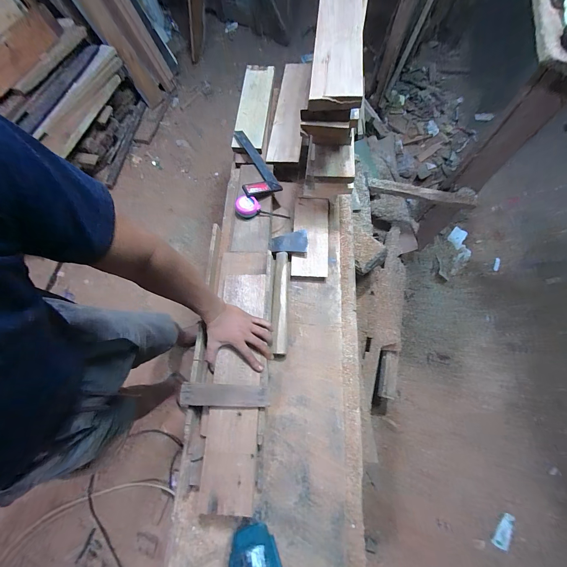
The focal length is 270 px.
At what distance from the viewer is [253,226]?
80.6 centimetres

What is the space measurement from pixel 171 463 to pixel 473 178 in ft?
5.707

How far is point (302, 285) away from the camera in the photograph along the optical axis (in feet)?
2.632

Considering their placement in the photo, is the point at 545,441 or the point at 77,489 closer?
the point at 77,489

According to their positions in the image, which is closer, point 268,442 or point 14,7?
point 268,442

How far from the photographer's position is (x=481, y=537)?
4.154 feet

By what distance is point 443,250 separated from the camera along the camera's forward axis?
175.1 centimetres

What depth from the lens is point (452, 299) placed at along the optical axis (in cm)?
164.0

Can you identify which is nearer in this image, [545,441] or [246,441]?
[246,441]

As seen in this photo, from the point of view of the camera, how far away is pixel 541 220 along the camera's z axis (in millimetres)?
1793

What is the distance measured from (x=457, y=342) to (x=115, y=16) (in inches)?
109.50

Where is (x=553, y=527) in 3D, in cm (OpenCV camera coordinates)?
(126.4, 114.4, 128.9)

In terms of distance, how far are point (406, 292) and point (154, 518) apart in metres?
1.657

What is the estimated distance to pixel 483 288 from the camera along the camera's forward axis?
1.632m

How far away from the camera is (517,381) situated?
4.849ft

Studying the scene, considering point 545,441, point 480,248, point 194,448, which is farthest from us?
point 480,248

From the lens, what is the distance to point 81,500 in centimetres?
120.1

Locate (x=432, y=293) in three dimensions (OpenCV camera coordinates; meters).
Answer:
(0.903, 0.059, 1.670)

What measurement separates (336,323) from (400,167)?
4.508 feet

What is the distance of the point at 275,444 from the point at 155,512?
0.930 meters

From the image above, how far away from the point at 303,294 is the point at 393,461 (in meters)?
1.137

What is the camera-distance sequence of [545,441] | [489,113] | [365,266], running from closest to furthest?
[365,266], [545,441], [489,113]

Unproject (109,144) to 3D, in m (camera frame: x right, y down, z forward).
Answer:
(-1.134, -0.906, 1.796)
